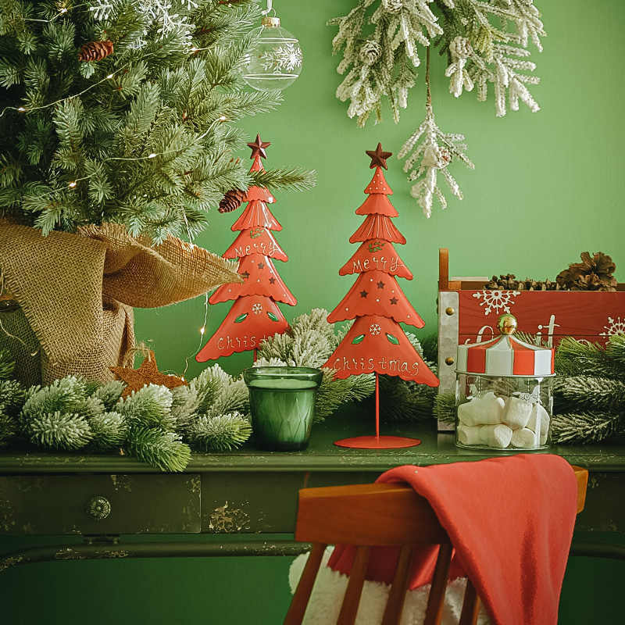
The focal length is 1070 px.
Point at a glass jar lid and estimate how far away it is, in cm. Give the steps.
Pixel: (505, 355)
Edges: (458, 353), (553, 357)
Apparent size = √((553 − 458)² + (357 − 353)²) = 95 px
Physical size ≈ 11.5 cm
Distance = focal length × physical size / apparent size = 1070 × 11.5 / 95 = 129.5 cm
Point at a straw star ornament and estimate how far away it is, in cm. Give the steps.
Pixel: (145, 376)
Edges: (115, 375), (187, 382)
Apparent size = √((187 − 115)² + (382 − 375)²) = 72 px
Physical size ≈ 8.9 cm
Distance = focal length × physical size / apparent size = 1070 × 8.9 / 72 = 132.3 cm
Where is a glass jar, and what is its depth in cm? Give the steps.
Pixel: (504, 392)
Edges: (501, 448), (508, 314)
Apparent size = √((508 − 501)² + (448 − 314)²) = 134 px
Physical size ≈ 16.3 cm
Distance = focal length × physical size / apparent size = 1070 × 16.3 / 134 = 130.2 cm
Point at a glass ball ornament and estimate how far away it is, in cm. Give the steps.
Pixel: (273, 58)
Edges: (267, 91), (279, 18)
Apparent size = √((279 − 267)² + (91 − 18)²) = 74 px
Physical size ≈ 10.9 cm
Distance = focal length × physical size / apparent size = 1070 × 10.9 / 74 = 157.6 cm
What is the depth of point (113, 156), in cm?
121.9
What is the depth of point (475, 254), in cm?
167.5
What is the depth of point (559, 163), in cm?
166.7
